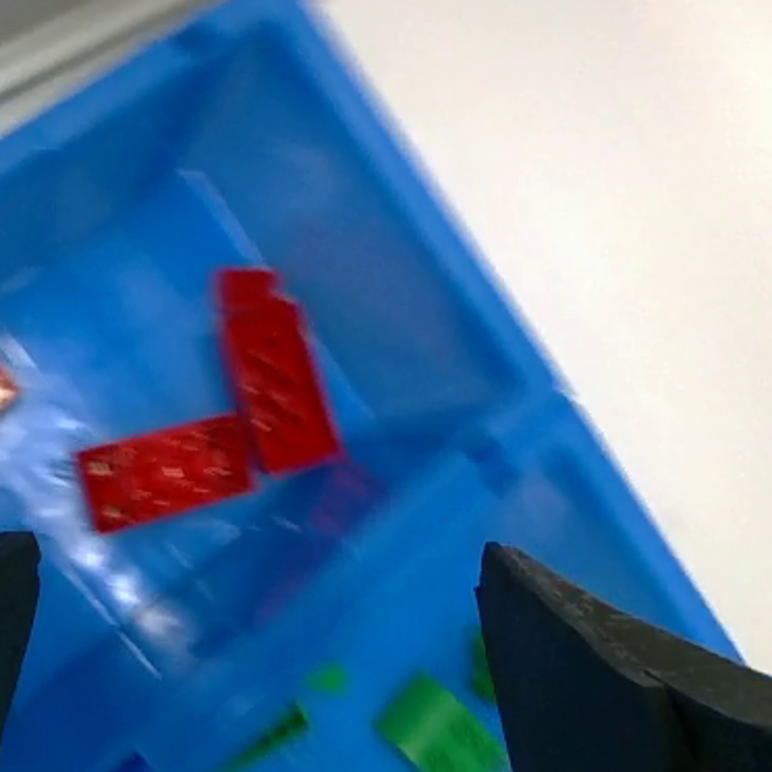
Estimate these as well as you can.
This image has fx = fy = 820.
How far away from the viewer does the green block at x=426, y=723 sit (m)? Approximately 0.345 metres.
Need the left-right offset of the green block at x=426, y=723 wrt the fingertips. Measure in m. Right by 0.065 metres.
